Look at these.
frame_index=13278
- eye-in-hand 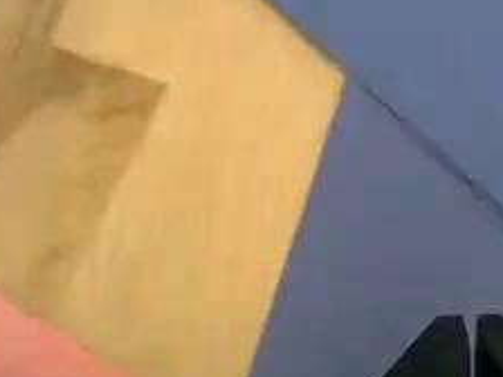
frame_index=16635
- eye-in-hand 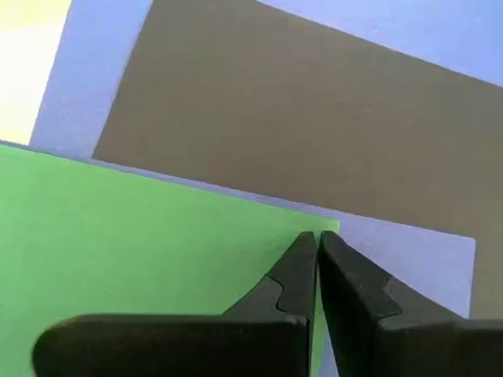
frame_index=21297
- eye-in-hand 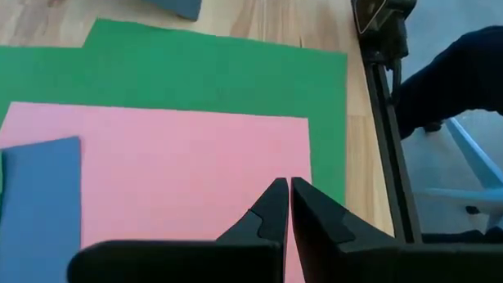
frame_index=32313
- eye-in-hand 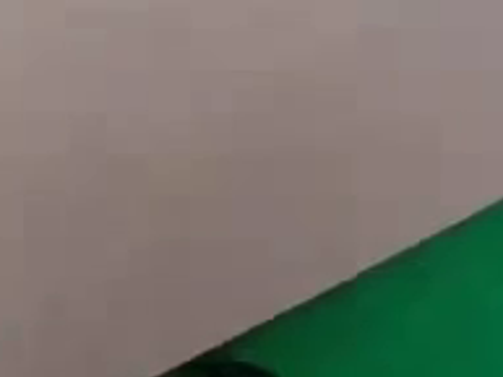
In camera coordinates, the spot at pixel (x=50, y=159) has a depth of 10.5 cm.
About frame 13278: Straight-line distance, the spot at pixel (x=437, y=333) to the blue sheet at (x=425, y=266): 2.5 cm.
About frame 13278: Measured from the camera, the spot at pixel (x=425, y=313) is 11.3 cm away.
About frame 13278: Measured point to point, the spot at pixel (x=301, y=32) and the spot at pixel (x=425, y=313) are 5.5 cm apart.
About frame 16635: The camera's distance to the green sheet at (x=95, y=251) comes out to 10.3 cm.
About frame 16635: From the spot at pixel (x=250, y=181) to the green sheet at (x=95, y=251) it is 5.1 cm.
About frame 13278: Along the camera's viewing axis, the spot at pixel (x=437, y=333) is 9.2 cm out.
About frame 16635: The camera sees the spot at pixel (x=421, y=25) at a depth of 12.4 cm.
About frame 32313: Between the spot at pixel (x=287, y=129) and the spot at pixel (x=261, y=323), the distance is 2.5 cm.
